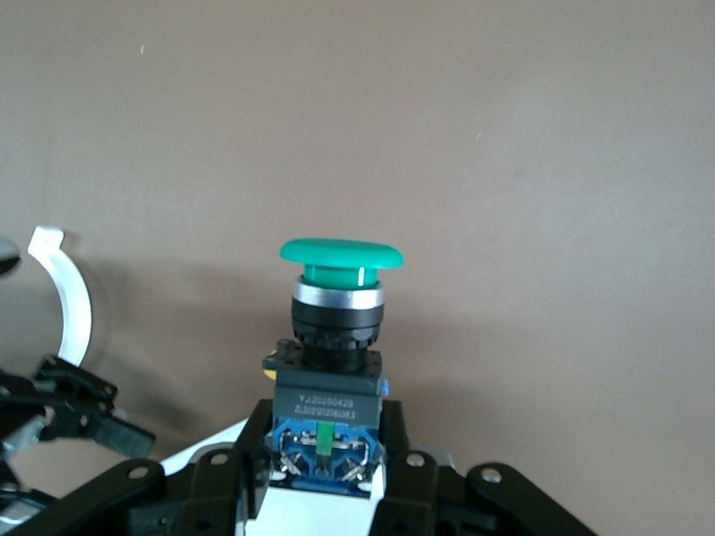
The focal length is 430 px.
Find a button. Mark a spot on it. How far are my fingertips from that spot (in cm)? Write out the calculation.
Where the fingertips would meet: at (331, 427), depth ~ 16.4 cm
Button: at (341, 258), depth ~ 12.8 cm
Forward = object depth - fingertip depth = 12.8 - 16.4 = -3.6 cm
Right of the fingertips ~ 0.5 cm
Down from the fingertips ~ -6.3 cm
Distance = sqrt(forward**2 + right**2 + down**2) = sqrt((-3.6)**2 + 0.5**2 + (-6.3)**2) = 7.3 cm
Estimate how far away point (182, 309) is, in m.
0.397
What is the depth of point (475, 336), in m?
0.336
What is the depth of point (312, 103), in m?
0.368
